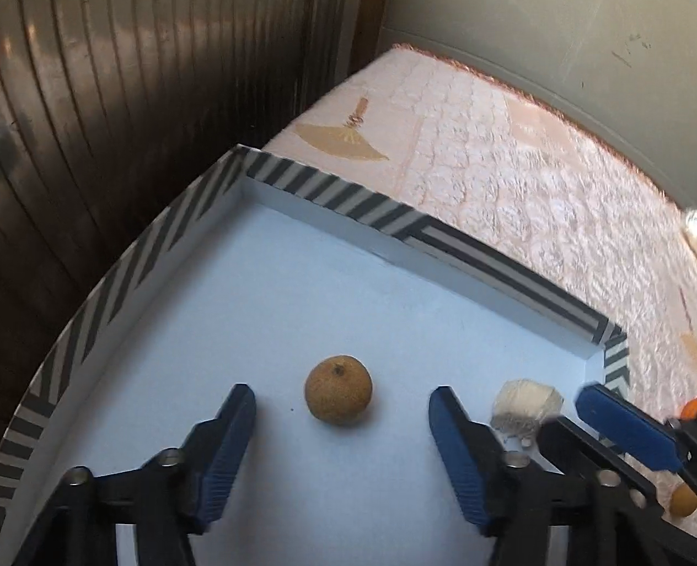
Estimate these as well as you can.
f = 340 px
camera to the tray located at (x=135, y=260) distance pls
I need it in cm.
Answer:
~11.6 centimeters.
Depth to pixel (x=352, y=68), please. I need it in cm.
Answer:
~56.1 centimeters.
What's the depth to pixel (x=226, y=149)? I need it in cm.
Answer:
~36.8 centimeters.
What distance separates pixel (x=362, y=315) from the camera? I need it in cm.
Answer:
~15.3 centimeters.
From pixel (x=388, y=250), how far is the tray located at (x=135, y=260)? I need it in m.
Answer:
~0.116 meters.
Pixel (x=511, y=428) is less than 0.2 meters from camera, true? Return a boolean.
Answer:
True
